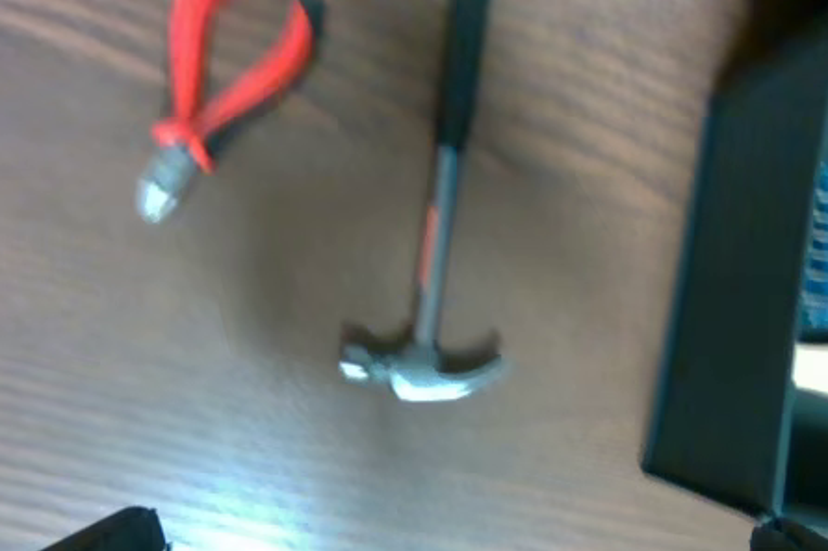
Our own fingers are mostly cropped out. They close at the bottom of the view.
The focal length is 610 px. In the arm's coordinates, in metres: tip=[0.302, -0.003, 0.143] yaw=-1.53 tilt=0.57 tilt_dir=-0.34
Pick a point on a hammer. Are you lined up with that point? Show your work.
Hammer: pixel (401, 362)
Spot straight below the gripper: (368, 440)
Offset right in the image ≈ 0.011 m
Offset up in the image ≈ 0.032 m
Image right, in the arm's axes = (cos(yaw), sin(yaw)) = (cos(-1.53), sin(-1.53)) = (0.041, -0.999)
Image up, in the arm's axes = (-sin(yaw), cos(yaw)) = (0.999, 0.041)
Move = offset right × image right + offset up × image up = 0.011 × (0.041, -0.999) + 0.032 × (0.999, 0.041) = (0.032, -0.010) m
Target = tip + move = (0.302, -0.003) + (0.032, -0.010) = (0.334, -0.013) m
Length of the move = √(0.032² + (-0.010)²) = 0.034 m
Lined up (within 0.02 m)? 0.034 ≥ 0.02, so no
